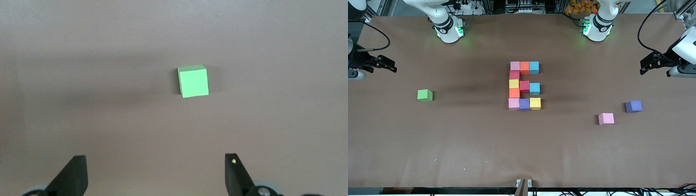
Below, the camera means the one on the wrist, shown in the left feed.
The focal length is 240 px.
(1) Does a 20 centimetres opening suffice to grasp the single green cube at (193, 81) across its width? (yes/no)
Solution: yes
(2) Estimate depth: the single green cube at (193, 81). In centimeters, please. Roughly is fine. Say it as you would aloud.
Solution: fifty-two centimetres
